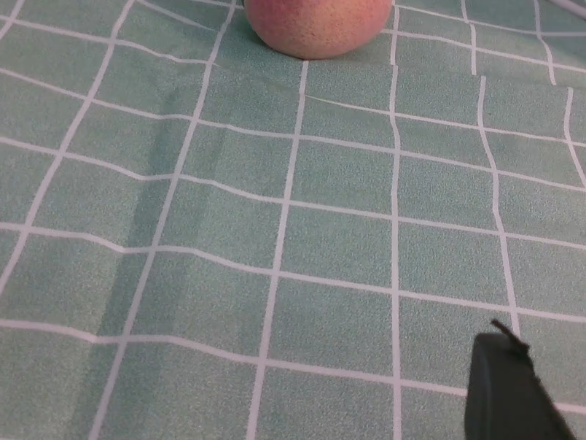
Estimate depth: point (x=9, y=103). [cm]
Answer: 26.0 centimeters
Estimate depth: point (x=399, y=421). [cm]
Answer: 20.2 centimeters
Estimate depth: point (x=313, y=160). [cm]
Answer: 27.3 centimeters
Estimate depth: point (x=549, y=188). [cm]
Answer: 29.1 centimeters
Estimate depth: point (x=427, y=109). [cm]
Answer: 31.2 centimeters
